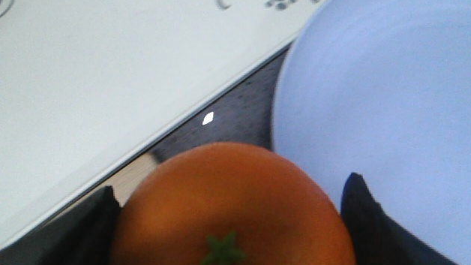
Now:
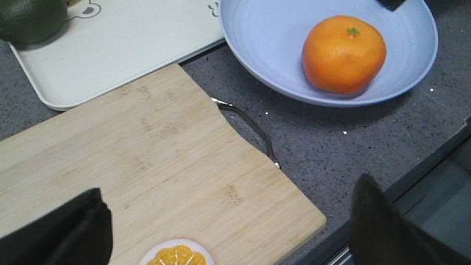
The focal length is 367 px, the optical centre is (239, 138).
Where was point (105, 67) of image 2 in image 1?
[23, 151]
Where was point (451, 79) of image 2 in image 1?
out of view
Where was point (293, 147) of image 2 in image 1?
out of view
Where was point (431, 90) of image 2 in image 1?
out of view
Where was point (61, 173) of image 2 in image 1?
out of view
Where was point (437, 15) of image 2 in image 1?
out of view
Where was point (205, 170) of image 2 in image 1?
out of view
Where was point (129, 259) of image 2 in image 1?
out of view
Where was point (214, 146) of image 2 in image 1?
out of view
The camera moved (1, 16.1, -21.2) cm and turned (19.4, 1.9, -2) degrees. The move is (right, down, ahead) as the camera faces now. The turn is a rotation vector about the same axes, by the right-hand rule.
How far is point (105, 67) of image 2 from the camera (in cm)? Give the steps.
Match in image 1: (23, 151)
Lens distortion: small
With the camera's turn undone = (23, 151) rotated by (-19.4, -1.9, 2) degrees = (-13, 275)
Parallax in y = 275 - 67 = 208 px
Pixels from centre = 275 - 138 = 137 px
Depth = (focal length * move down - pixels from centre * move ahead) / parallax = (367 * 16.1 - 137 * (-21.2)) / 208 = (5908.7 - (-2904.4)) / 208 = 8813.1 / 208 = 42.4 cm
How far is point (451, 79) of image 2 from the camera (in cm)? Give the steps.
Match in image 1: out of view, so can't triangulate
Depth: about 40.7 cm
